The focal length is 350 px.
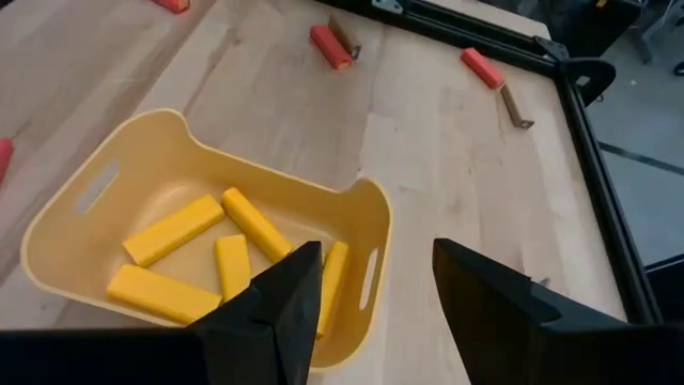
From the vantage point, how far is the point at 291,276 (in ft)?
0.253

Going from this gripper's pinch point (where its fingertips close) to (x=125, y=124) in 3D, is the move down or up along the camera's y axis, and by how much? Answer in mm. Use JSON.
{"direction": "up", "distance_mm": 66}

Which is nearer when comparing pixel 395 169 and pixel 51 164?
pixel 51 164

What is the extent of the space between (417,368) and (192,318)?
174 mm

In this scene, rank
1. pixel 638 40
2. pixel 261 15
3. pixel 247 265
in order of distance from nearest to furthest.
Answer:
1. pixel 247 265
2. pixel 261 15
3. pixel 638 40

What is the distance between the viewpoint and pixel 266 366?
0.059m

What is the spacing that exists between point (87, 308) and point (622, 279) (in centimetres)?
49.4

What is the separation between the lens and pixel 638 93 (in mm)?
2463

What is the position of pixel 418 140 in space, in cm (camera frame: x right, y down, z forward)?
(8.9, -6.4, 41.3)

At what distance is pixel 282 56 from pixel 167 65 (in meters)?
0.135

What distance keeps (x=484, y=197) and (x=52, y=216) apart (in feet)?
1.249

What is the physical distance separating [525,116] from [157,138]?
449 millimetres

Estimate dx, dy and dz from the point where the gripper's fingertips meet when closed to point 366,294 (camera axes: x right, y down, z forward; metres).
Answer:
(0.005, 0.051, 0.130)

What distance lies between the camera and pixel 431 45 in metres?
0.537

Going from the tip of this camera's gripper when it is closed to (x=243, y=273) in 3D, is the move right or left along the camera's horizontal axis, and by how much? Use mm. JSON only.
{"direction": "left", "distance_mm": 87}

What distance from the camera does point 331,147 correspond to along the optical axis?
375mm

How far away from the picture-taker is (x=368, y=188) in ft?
0.868

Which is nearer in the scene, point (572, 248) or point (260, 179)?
point (260, 179)

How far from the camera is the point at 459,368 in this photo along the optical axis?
0.917 feet

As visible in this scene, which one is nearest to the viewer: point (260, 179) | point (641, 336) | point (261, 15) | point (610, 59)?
point (641, 336)

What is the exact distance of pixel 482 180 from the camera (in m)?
0.403

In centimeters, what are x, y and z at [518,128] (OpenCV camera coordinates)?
(24.2, -9.0, 47.4)

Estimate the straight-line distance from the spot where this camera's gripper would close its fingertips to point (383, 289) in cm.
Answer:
20.4

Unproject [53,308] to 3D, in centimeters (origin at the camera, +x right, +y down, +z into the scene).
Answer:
(-20.0, 7.9, 23.6)

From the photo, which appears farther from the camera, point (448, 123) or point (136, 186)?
point (448, 123)

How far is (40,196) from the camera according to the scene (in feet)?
0.898

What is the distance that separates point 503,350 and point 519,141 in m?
0.452
